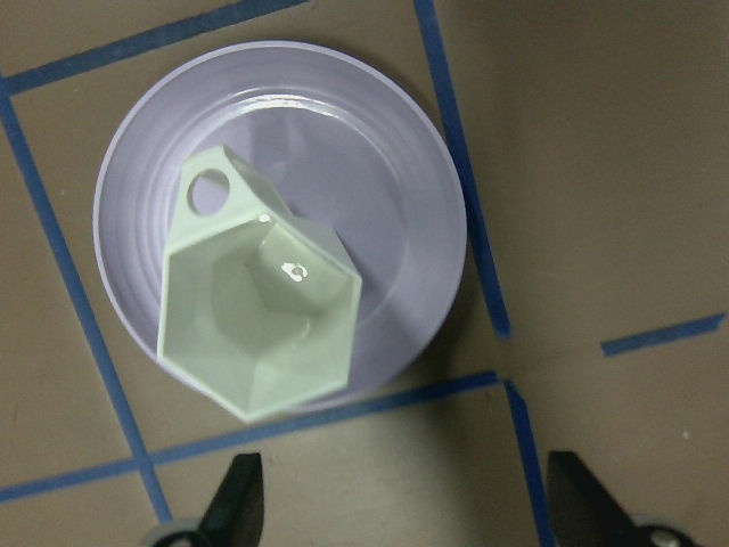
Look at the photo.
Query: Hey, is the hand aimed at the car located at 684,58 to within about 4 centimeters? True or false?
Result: I can't tell, because I don't see any car.
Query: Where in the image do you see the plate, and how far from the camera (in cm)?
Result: 423,195, 30 centimeters
